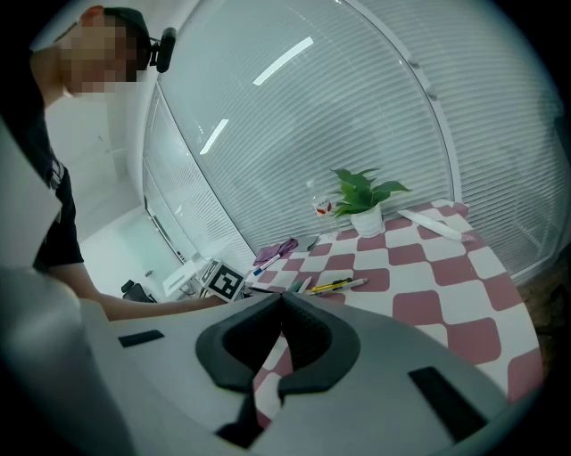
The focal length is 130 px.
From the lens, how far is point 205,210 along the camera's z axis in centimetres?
98.0

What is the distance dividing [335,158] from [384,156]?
0.570ft

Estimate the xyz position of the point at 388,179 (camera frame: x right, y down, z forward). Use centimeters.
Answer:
(36.7, -16.0, 38.4)

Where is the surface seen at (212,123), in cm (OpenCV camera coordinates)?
(-37.3, -54.4, 56.6)

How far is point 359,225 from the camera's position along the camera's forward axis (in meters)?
0.371

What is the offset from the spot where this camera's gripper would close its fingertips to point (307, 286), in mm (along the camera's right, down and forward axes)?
(75, 116, 243)

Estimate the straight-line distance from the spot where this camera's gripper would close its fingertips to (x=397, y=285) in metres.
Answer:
0.259

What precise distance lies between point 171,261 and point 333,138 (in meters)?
3.878

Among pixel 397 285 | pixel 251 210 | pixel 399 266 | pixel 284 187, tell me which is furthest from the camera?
pixel 251 210

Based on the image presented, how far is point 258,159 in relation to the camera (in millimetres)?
579

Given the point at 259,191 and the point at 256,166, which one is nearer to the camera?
the point at 256,166

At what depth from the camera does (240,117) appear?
19.54 inches

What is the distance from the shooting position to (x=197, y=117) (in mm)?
578

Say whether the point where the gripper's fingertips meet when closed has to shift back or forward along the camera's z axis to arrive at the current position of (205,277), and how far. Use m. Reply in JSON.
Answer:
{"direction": "forward", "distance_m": 0.143}

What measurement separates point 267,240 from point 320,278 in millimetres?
523

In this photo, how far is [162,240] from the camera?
2613mm

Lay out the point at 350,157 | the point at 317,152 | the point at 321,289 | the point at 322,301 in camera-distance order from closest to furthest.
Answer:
the point at 322,301 → the point at 321,289 → the point at 350,157 → the point at 317,152

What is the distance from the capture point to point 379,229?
358 millimetres

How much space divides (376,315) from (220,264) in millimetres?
264

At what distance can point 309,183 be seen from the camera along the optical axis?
1.475 ft

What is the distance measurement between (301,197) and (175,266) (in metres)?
3.661

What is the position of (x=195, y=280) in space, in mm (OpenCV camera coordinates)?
(-938, 593, 1245)

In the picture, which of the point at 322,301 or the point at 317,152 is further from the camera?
the point at 317,152

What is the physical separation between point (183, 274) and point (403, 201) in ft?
6.530

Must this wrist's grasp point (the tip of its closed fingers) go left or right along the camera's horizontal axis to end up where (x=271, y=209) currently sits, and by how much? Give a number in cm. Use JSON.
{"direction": "left", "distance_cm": 5.1}

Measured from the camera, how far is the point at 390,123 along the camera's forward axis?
0.295 metres
